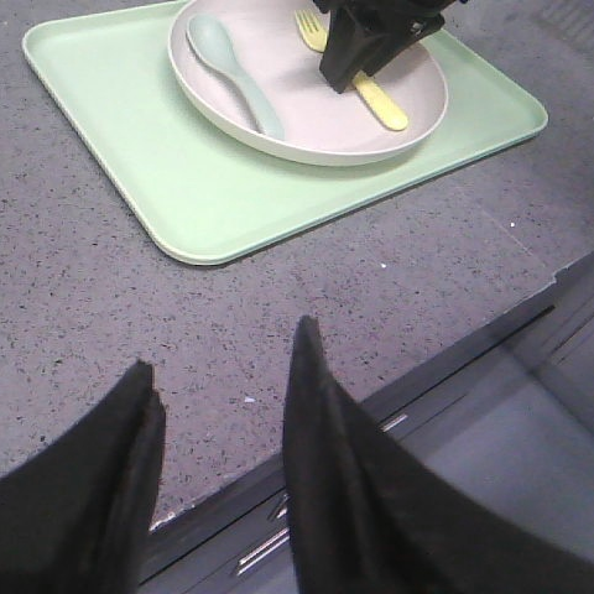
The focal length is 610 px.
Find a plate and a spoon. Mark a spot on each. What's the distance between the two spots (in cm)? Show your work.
Plate: at (331, 126), depth ≈ 47.1 cm
Spoon: at (207, 34), depth ≈ 49.2 cm
Offset in the image plane ≈ 12.5 cm
Depth offset = 49.2 − 47.1 = 2.1 cm
Straight-line distance = √(offset in the image plane² + depth offset²) = √(12.5² + 2.1²) = 12.7 cm
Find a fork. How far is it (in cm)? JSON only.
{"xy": [378, 99], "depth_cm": 49.7}
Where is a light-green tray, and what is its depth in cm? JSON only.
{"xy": [213, 198], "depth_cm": 40.5}
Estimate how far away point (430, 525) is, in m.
0.070
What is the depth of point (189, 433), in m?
0.304
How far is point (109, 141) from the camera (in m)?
0.423
